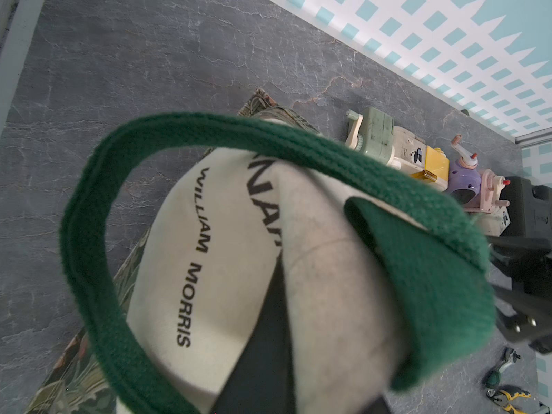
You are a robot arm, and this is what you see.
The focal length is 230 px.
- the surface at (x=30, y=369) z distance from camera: 22.2 centimetres
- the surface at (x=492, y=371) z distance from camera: 48.2 centimetres
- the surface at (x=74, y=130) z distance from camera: 25.4 centimetres
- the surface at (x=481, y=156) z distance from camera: 57.3 centimetres
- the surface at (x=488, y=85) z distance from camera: 50.3 centimetres
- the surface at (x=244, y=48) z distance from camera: 33.6 centimetres
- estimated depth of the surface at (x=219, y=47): 32.3 centimetres
